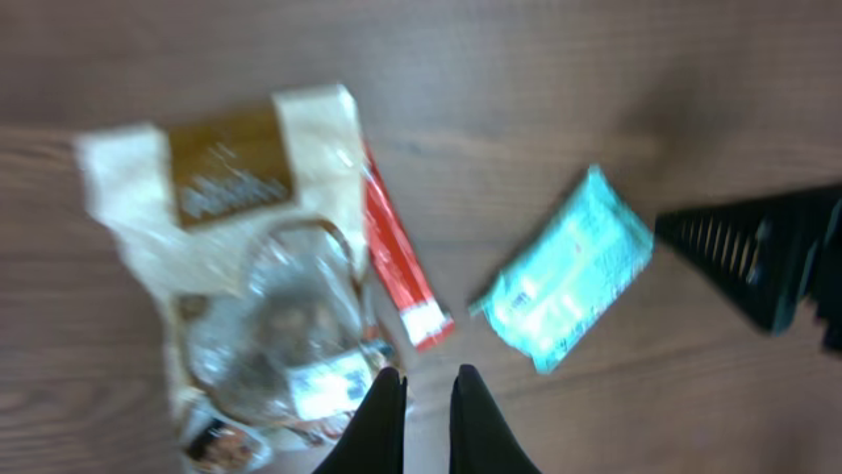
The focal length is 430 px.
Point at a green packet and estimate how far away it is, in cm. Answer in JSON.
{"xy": [562, 282], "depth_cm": 29.8}
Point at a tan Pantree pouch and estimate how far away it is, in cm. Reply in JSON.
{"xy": [226, 195], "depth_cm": 24.1}
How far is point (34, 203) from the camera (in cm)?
24.8
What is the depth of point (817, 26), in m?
0.321
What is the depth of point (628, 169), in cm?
31.5
